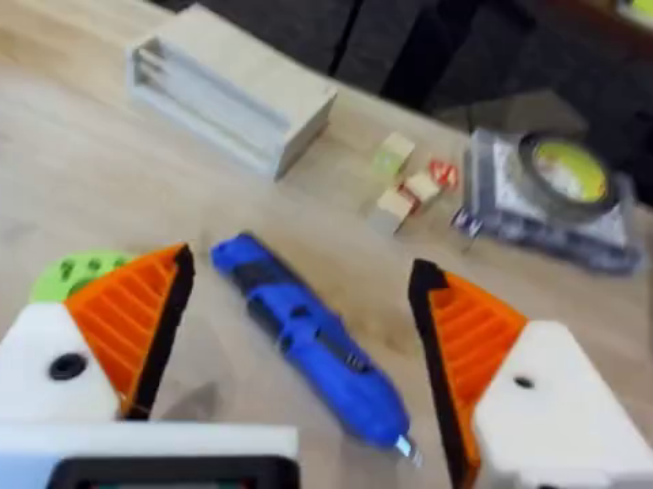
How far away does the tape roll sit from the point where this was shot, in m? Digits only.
0.545
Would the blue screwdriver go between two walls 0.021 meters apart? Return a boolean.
false
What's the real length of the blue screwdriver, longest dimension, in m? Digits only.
0.212
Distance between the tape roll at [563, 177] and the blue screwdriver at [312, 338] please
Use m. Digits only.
0.363
